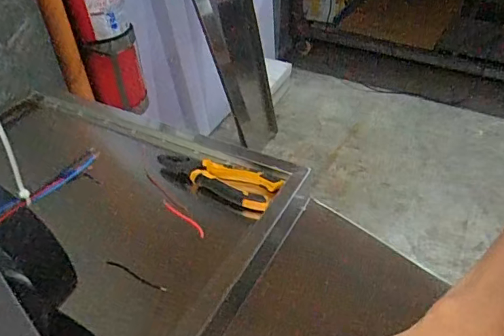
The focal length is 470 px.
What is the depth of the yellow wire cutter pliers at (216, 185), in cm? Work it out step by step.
Edge pixels: (157, 159), (273, 199)
Physical size across the line of sight: about 15.6 cm
Size in pixels = sqrt((273 - 157)^2 + (199 - 159)^2) = 123 px
Depth = focal length * physical size / size in pixels = 470 * 15.6 / 123 = 59.6 cm
